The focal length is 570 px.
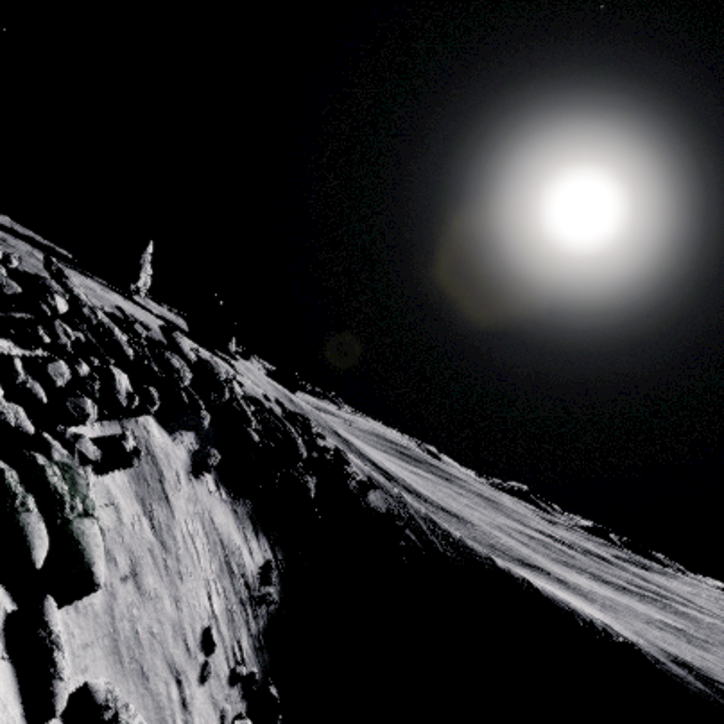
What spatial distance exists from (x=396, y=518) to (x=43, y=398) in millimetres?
26789

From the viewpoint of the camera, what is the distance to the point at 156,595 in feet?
42.8

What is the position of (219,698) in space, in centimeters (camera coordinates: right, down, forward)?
(-372, 866, 1392)

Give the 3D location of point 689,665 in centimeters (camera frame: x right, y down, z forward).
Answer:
(2778, 2669, 5360)

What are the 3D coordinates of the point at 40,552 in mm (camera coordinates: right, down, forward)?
(-5722, 3395, 9252)

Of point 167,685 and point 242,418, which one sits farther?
point 242,418

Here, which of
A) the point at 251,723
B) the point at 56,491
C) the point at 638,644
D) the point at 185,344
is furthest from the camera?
the point at 638,644

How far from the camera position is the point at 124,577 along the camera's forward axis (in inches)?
481

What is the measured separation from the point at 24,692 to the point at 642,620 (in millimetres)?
73693

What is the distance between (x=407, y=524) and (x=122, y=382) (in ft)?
81.8

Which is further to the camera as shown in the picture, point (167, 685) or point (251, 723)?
point (251, 723)

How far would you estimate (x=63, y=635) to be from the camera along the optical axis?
9697 mm

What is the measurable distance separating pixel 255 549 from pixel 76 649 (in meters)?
10.3

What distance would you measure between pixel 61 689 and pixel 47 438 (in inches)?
186

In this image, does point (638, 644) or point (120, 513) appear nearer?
point (120, 513)

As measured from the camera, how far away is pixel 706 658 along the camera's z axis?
61259mm

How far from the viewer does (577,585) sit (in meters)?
74.2

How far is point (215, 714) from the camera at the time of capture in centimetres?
1343

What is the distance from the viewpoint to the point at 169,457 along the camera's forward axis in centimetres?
1704

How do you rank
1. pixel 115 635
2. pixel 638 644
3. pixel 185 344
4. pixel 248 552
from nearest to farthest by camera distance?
pixel 115 635 < pixel 248 552 < pixel 185 344 < pixel 638 644

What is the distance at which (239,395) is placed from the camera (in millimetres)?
25328

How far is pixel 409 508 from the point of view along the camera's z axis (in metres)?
39.6

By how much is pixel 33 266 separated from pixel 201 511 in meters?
11.2
